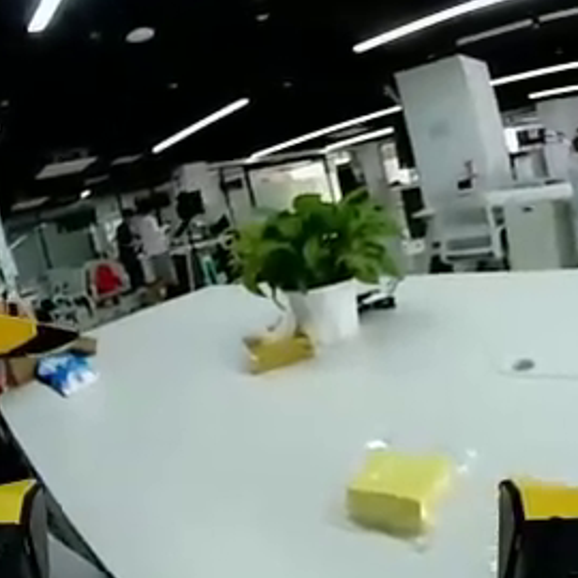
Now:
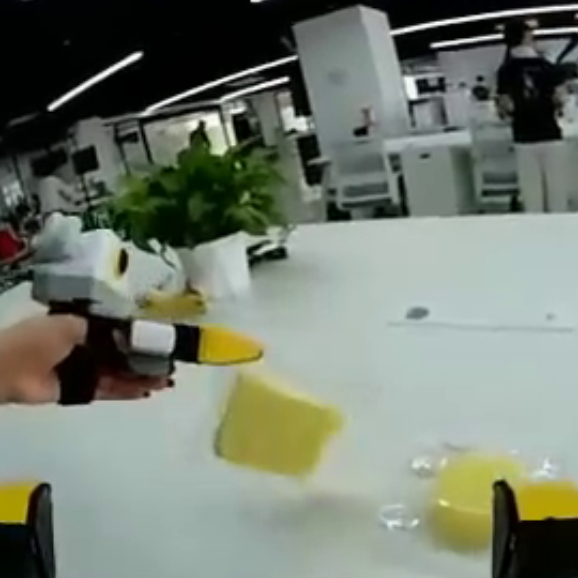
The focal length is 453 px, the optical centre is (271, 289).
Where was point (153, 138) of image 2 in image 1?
[257, 185]
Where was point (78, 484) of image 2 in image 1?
[175, 512]
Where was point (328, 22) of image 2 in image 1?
[430, 72]
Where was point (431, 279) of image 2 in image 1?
[534, 331]
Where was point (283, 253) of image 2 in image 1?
[392, 303]
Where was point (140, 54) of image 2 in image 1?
[245, 101]
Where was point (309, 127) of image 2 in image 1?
[412, 179]
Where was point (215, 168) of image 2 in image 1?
[330, 214]
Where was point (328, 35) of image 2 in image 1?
[430, 85]
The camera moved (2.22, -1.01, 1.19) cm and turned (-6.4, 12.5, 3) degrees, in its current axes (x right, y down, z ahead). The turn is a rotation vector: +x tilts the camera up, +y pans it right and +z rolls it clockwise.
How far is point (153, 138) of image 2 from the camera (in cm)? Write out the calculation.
In image 1: (257, 185)
Lens distortion: too large to triangulate
Depth: about 551.3 cm
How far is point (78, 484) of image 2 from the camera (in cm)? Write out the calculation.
In image 1: (175, 512)
Lens distortion: too large to triangulate
Depth: about 47.4 cm
